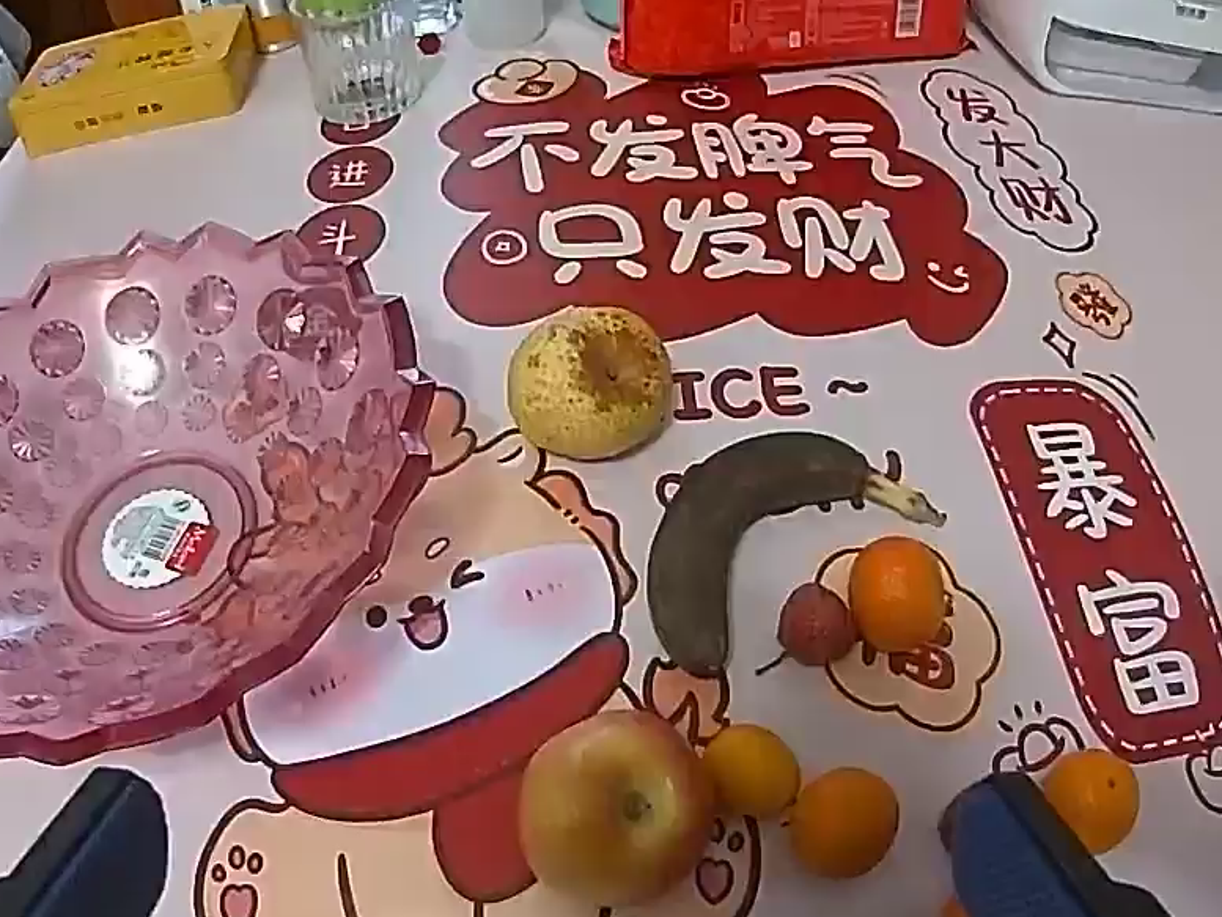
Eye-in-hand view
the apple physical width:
6.3 cm
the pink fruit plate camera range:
43.4 cm
